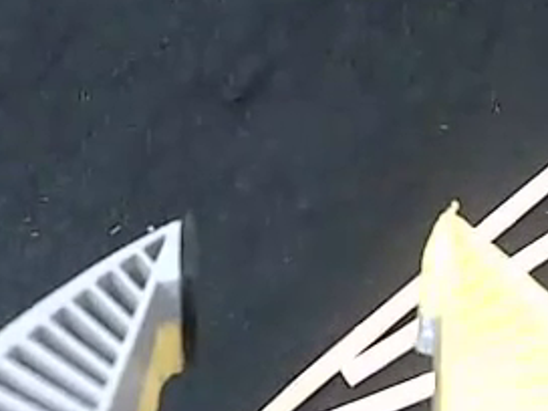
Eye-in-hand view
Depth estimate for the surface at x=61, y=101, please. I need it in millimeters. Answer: 263 millimetres.
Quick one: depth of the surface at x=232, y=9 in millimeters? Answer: 272 millimetres.
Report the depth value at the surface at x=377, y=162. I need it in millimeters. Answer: 265 millimetres.
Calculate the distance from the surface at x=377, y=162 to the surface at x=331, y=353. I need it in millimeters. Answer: 56 millimetres.
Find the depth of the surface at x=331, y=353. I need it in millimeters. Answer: 251 millimetres.
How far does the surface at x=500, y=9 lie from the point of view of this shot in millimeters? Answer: 278 millimetres.
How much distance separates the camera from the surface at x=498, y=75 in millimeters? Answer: 273 millimetres.
